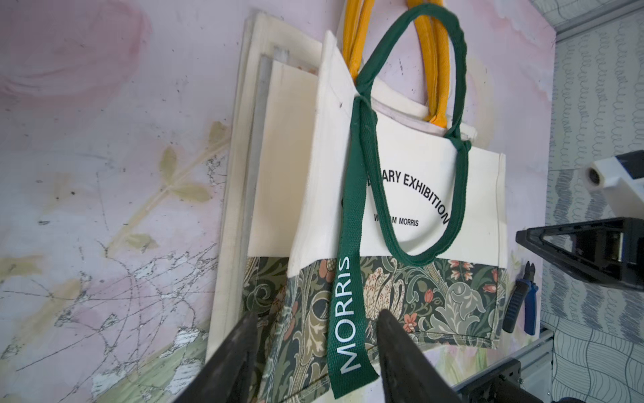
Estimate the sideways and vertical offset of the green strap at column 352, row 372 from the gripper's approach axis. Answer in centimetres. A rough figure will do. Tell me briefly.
It's 3 cm right and 13 cm down.
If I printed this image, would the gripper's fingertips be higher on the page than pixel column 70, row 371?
Yes.
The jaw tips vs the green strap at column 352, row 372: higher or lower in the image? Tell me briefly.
The jaw tips are higher in the image.
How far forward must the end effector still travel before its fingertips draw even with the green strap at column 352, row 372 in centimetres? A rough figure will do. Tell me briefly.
5 cm or so.
